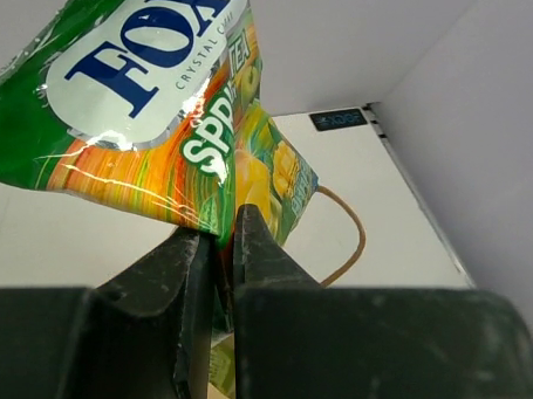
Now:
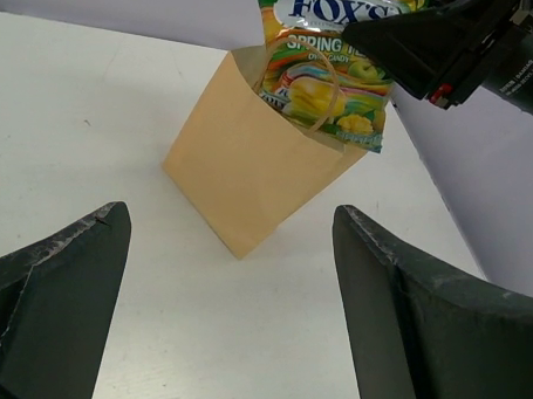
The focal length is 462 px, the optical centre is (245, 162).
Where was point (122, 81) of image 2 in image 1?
[25, 225]
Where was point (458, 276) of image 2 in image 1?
on the gripper
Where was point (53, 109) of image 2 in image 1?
out of view
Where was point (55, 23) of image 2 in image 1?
out of view
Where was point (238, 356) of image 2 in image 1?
out of view
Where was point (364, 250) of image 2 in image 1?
on the gripper
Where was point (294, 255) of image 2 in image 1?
out of view
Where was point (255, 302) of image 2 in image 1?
out of view
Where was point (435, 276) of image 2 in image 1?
on the gripper
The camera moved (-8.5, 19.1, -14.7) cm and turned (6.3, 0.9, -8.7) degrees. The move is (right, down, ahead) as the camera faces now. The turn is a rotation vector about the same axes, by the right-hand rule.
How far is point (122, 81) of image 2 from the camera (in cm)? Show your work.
In image 1: (25, 225)
Lens distortion: small
Corrected for the turn = (25, 225) rotated by (-6.3, -0.9, 8.7) degrees = (1, 242)
Shift in y = 242 - 81 = 161 px
Pixels from centre = 242 - 162 = 80 px
Depth = (focal length × move down - pixels from centre × move ahead) / shift = (462 × 19.1 - 80 × (-14.7)) / 161 = (8824.2 - (-1176)) / 161 = 10000.2 / 161 = 62.1 cm
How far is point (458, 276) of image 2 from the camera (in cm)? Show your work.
In image 1: it moves with the camera, so can't triangulate
Depth ≈ 8.6 cm
